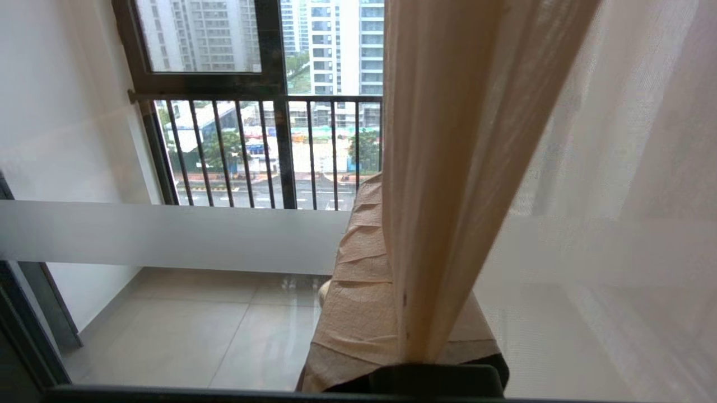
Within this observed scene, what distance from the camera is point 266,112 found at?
5.669ft

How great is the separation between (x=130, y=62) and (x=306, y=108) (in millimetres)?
834

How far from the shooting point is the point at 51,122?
141.2 cm

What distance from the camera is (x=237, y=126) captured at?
1.770m

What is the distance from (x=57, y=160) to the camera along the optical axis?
1.447 metres

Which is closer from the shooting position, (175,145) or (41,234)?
(41,234)

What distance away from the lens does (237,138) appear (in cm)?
179.7

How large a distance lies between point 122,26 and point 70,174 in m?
0.689

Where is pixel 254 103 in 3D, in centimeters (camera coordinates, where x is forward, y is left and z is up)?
(171.4, 50.8, 49.7)

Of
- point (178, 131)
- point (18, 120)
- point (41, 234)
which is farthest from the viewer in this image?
point (178, 131)

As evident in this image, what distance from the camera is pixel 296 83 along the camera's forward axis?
165.7 cm

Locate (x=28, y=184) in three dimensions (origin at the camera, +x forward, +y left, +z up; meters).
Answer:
(1.346, 1.247, 0.090)

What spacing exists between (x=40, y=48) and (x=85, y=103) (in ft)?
0.805

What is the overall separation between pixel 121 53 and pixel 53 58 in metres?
0.274

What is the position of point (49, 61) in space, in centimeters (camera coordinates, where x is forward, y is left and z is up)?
(138.7, 121.0, 57.0)

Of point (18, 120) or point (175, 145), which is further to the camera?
point (175, 145)

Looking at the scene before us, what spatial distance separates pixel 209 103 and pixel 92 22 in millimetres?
547

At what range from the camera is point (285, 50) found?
1597mm

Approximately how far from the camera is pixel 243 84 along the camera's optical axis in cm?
167.8

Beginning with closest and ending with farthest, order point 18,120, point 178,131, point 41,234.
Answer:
point 41,234, point 18,120, point 178,131

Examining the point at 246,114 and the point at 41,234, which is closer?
the point at 41,234

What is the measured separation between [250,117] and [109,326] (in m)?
1.186

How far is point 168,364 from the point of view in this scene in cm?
152.2
